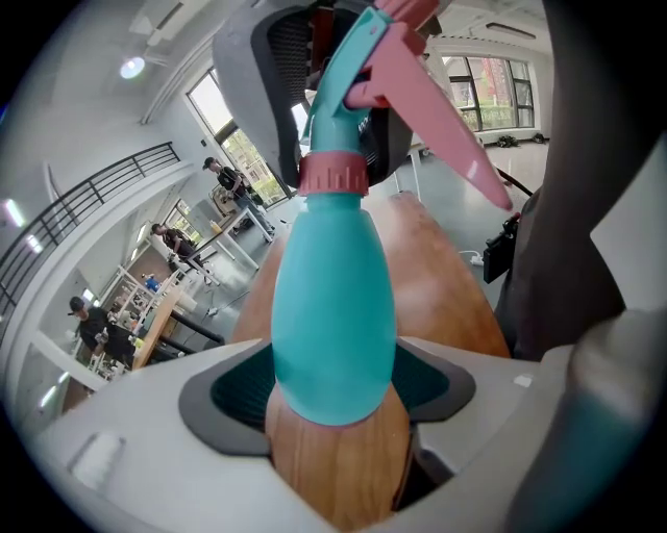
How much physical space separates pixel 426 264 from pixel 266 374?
315 mm

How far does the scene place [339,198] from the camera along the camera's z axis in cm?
8.2

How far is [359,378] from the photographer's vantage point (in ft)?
0.257

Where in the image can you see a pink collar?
[335,174]

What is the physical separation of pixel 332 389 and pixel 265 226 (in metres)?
2.889

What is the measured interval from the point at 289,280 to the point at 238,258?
3435mm

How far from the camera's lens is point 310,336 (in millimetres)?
79

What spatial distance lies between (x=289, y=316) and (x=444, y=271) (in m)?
0.295

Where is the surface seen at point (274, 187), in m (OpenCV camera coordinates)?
(-1.650, -2.094, 4.091)

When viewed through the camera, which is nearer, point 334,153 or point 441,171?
point 334,153

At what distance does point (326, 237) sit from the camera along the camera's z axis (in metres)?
0.081

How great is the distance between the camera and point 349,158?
0.076 metres

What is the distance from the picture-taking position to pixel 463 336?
17.8cm

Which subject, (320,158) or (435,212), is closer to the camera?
(320,158)

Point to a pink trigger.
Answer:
(447,125)

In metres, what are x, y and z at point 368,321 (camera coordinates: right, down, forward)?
(0.019, 0.032, 0.081)

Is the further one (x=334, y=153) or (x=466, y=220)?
(x=466, y=220)

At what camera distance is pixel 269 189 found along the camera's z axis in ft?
13.551

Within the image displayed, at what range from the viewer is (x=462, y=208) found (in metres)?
1.384
